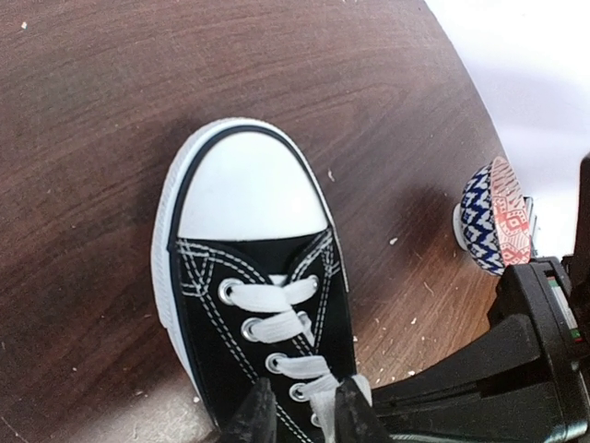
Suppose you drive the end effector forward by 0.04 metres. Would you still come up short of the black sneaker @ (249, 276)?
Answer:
no
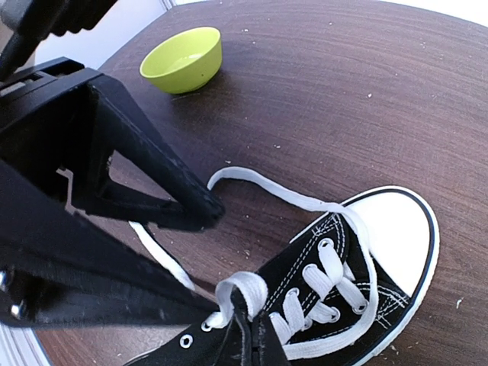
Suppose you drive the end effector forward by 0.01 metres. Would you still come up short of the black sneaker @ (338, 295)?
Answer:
yes
